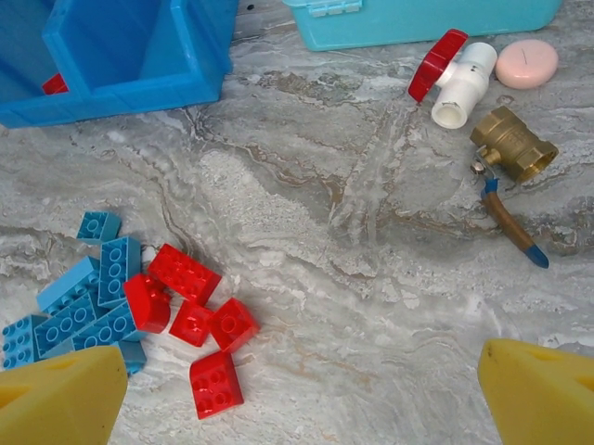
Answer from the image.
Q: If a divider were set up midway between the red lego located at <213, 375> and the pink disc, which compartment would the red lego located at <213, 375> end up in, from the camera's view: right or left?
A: left
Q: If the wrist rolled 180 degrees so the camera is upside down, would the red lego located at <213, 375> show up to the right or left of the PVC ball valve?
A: right
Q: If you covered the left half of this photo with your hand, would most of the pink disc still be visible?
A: yes
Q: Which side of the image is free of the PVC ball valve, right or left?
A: left
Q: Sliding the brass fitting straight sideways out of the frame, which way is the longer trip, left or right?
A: left
